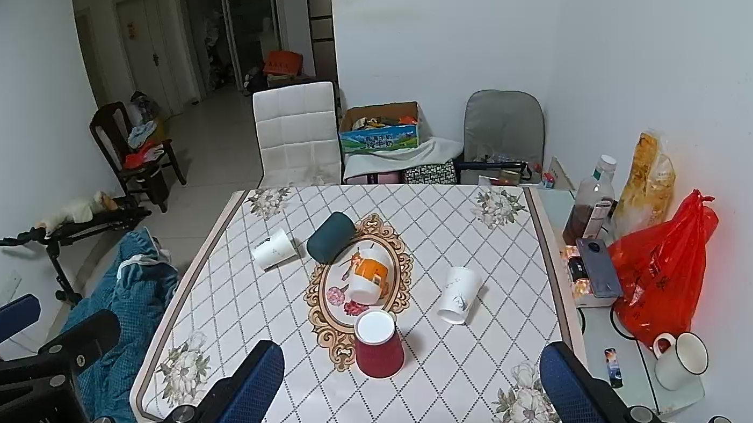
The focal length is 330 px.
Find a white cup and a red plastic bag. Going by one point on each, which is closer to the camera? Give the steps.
White cup: at (462, 283), depth ≈ 61.2 cm
Red plastic bag: at (659, 261), depth ≈ 46.9 cm
Compare the depths: 46.9 < 61.2
Closer to the camera: red plastic bag
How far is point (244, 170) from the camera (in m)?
2.335
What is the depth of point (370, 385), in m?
0.533
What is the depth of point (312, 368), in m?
0.551
